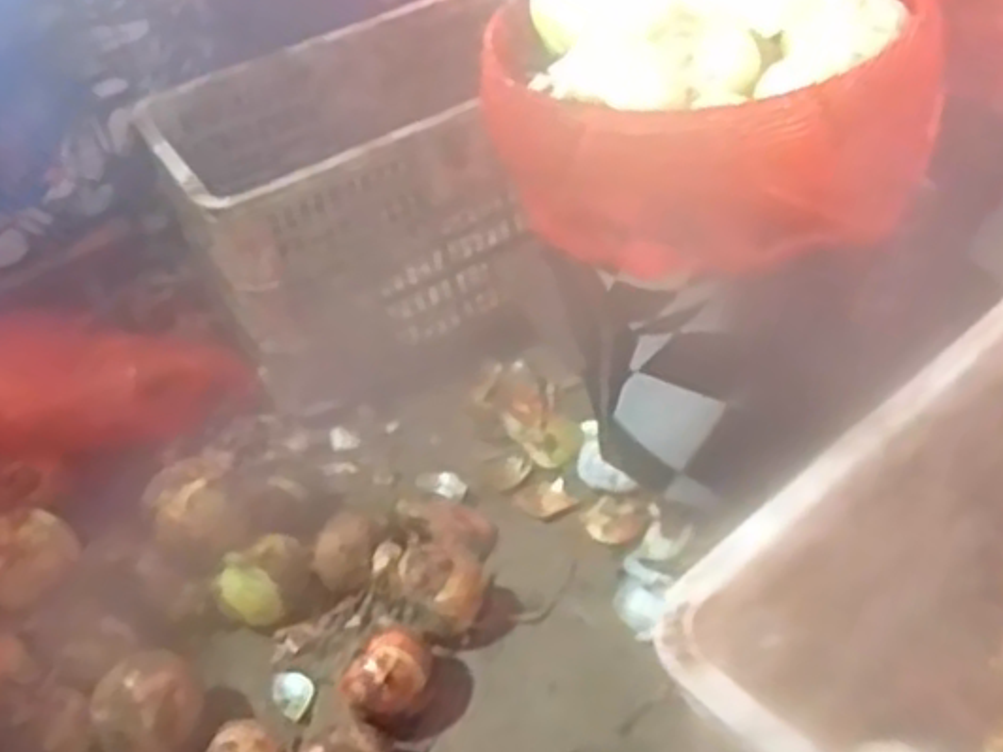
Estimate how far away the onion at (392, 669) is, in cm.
91.0
